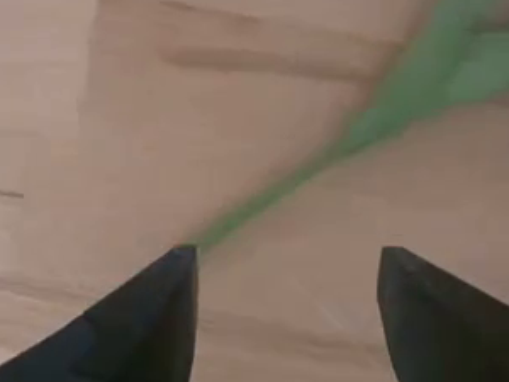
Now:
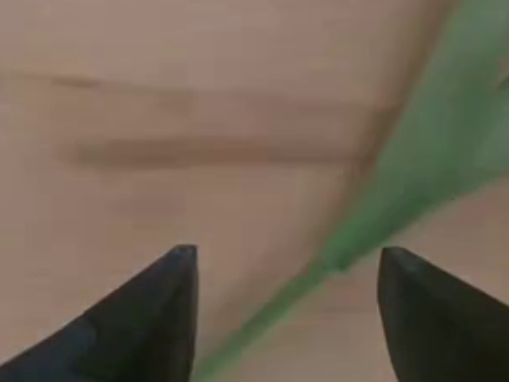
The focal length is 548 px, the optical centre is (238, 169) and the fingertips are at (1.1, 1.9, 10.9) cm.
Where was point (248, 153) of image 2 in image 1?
[289, 68]
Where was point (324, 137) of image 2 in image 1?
[347, 61]
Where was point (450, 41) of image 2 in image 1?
out of view
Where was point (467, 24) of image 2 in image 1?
out of view
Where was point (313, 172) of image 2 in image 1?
[334, 86]
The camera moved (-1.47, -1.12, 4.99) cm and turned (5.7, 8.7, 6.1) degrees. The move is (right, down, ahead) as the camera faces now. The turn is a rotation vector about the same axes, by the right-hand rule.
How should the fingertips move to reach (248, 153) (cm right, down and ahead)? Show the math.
Match in image 1: (289, 68)
Lens distortion: small
With the camera's turn undone = (289, 68) rotated by (-5.7, -8.7, -6.1) degrees = (198, 123)
Parallax in x = 198 - 248 = -50 px
Pixels from centre = 198 - 238 = -40 px
Depth = (focal length × move right - pixels from centre × move ahead) / parallax = (548 × (-1.47) - (-40) × 4.99) / (-50) = (-805.56 - (-199.6)) / (-50) = -605.96 / (-50) = 12.1 cm
Right of the camera = (x - centre x) × depth / focal length = (248 - 238) × 12.1 / 548 = 0.2 cm
Down from the camera = (y - centre y) × depth / focal length = (153 - 169) × 12.1 / 548 = -0.4 cm
Offset = (right, down, depth) - fingertips = (0.2, -0.4, 12.1) - (1.1, 1.9, 10.9) = (-0.9, -2.3, 1.2) cm
Between the fingers? no
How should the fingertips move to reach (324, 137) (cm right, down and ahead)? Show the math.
Match in image 1: (347, 61)
Lens distortion: small
With the camera's turn undone = (347, 61) rotated by (-5.7, -8.7, -6.1) degrees = (253, 112)
Parallax in x = 253 - 324 = -71 px
Pixels from centre = 253 - 238 = 15 px
Depth = (focal length × move right - pixels from centre × move ahead) / parallax = (548 × (-1.47) - 15 × 4.99) / (-71) = (-805.56 - 74.85) / (-71) = -880.41 / (-71) = 12.4 cm
Right of the camera = (x - centre x) × depth / focal length = (324 - 238) × 12.4 / 548 = 1.9 cm
Down from the camera = (y - centre y) × depth / focal length = (137 - 169) × 12.4 / 548 = -0.7 cm
Offset = (right, down, depth) - fingertips = (1.9, -0.7, 12.4) - (1.1, 1.9, 10.9) = (0.8, -2.6, 1.5) cm
Between the fingers? no
